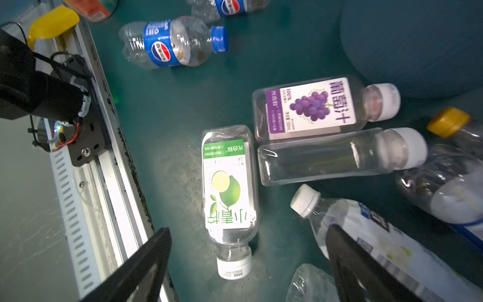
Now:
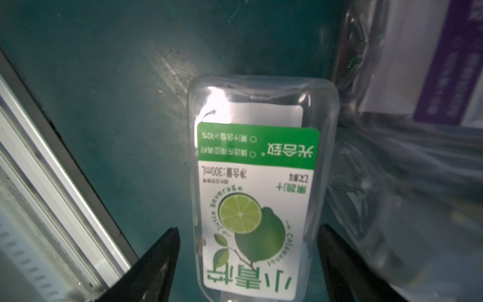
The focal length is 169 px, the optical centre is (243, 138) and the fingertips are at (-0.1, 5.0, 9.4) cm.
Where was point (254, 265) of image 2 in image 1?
[229, 208]
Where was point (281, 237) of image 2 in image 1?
[239, 190]
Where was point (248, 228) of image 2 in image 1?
[225, 188]
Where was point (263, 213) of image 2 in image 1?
[230, 178]
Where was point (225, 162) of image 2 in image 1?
[213, 158]
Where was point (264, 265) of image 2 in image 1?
[233, 207]
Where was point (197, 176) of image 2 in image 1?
[203, 166]
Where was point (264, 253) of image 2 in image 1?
[233, 200]
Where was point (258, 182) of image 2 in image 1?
[226, 164]
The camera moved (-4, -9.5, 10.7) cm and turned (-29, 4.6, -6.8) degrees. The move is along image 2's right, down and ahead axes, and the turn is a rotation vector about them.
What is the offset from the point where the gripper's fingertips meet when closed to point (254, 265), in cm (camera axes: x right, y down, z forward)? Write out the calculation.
Same point in image 1: (229, 208)
Lens distortion: small
Without the rotation = (229, 208) rotated by (29, -4.6, 6.8) degrees = (214, 116)
Shift in y = 116 − 265 = -149 px
Pixels from centre = 116 − 138 = -22 px
Depth = (focal length × move down − pixels from centre × move ahead) ÷ shift = (169 × (-9.5) − (-22) × 10.7) ÷ (-149) = (-1605.5 − (-235.4)) ÷ (-149) = -1370.1 ÷ (-149) = 9.2 cm
Right of the camera ≈ 0.6 cm
Down from the camera ≈ 6.5 cm
From the fingertips = (right, down, depth) − fingertips = (0.6, 6.5, 9.2) − (-0.1, 5.0, 9.4) = (0.7, 1.5, -0.2) cm
Is that point where the fingertips would close? maybe
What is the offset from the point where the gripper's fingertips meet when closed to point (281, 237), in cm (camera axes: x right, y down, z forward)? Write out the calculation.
Same point in image 1: (239, 190)
Lens distortion: small
Without the rotation = (239, 190) rotated by (29, -4.6, 6.8) degrees = (224, 101)
Shift in y = 101 − 237 = -136 px
Pixels from centre = 101 − 138 = -37 px
Depth = (focal length × move down − pixels from centre × move ahead) ÷ shift = (169 × (-9.5) − (-37) × 10.7) ÷ (-136) = (-1605.5 − (-395.9)) ÷ (-136) = -1209.6 ÷ (-136) = 8.9 cm
Right of the camera ≈ 2.0 cm
Down from the camera ≈ 4.9 cm
From the fingertips = (right, down, depth) − fingertips = (2.0, 4.9, 8.9) − (-0.1, 5.0, 9.4) = (2.1, -0.1, -0.5) cm
Is that point where the fingertips would close? maybe
